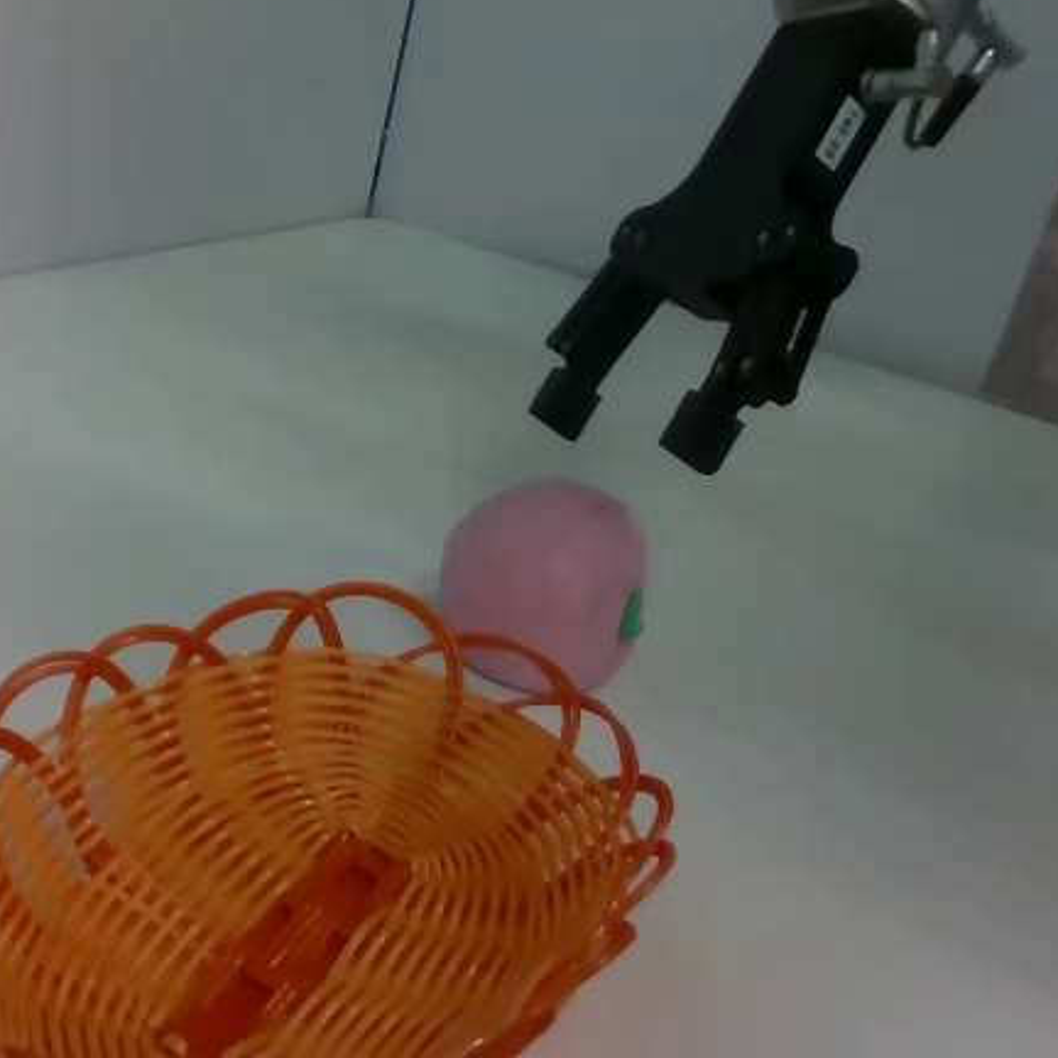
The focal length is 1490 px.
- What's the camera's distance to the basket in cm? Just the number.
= 30.3
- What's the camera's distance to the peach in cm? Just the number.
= 39.4
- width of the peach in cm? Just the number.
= 5.6
